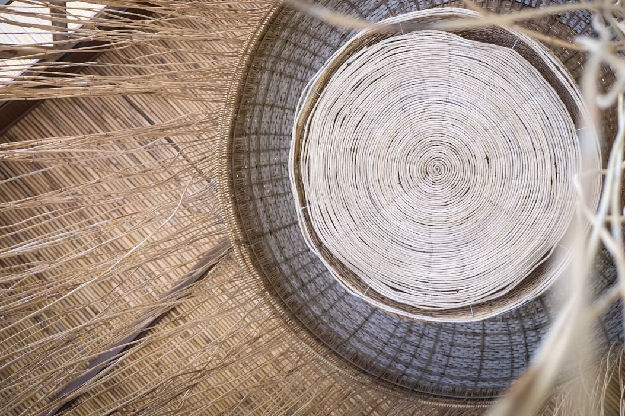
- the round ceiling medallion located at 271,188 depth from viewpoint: 180 centimetres
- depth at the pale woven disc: 174 centimetres
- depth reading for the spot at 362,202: 176 centimetres
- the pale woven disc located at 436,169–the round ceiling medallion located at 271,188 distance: 41 centimetres
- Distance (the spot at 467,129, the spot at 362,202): 31 centimetres
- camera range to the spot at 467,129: 171 centimetres
